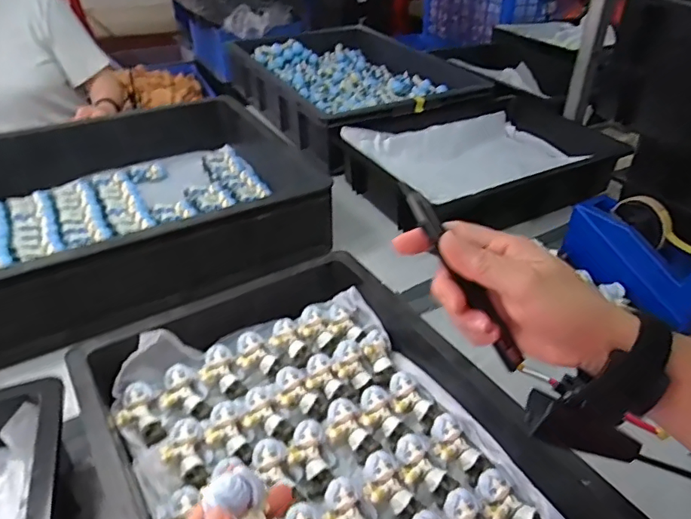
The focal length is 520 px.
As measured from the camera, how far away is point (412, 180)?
90.4 centimetres

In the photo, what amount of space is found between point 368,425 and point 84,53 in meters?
1.141

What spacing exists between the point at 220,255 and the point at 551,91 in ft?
2.740

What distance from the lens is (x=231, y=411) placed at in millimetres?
488

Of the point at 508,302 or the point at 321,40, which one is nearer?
the point at 508,302

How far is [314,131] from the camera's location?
965 mm

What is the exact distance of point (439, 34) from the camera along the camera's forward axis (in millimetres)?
2358

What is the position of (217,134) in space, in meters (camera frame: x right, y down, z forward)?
(-0.240, -0.235, 0.987)

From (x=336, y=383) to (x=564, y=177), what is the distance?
51.7 centimetres

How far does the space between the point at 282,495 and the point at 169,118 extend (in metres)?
0.770

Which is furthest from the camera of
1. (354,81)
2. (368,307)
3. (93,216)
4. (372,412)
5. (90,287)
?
(354,81)

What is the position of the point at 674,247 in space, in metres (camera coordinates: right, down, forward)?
(0.384, -0.014, 0.580)

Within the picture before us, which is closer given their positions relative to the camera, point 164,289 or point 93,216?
point 164,289

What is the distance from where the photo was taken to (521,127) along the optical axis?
3.218 feet

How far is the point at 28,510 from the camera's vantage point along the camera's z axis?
1.223 feet

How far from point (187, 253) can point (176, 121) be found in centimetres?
35.6

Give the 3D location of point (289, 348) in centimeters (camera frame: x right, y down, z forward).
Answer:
(-6.0, 9.7, 56.5)

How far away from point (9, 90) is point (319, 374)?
1074mm

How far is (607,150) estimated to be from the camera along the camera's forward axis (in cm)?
81.7

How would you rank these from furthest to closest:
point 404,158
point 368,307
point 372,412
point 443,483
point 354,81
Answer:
point 354,81 → point 404,158 → point 368,307 → point 372,412 → point 443,483

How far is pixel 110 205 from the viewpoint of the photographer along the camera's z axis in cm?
83.0

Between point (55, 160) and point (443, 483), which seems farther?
point (55, 160)

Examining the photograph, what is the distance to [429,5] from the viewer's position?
240.3 cm
